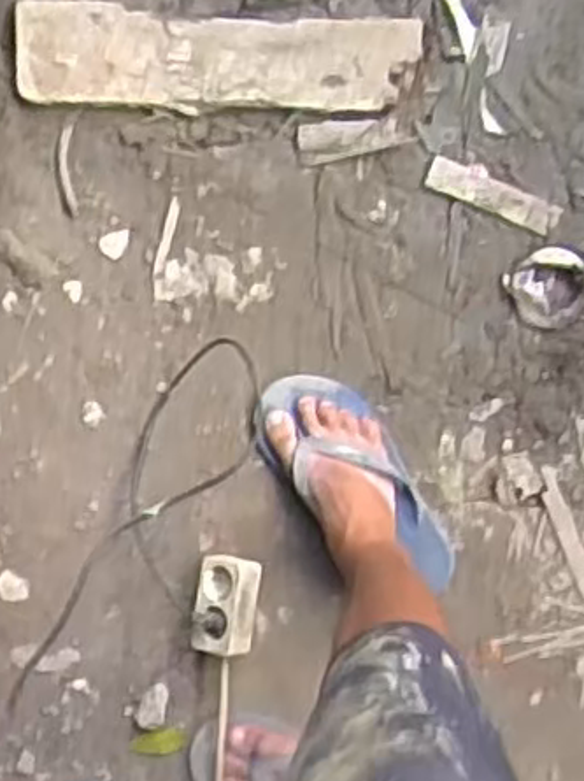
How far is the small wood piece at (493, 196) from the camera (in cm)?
123.5
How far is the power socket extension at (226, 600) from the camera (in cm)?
124.3
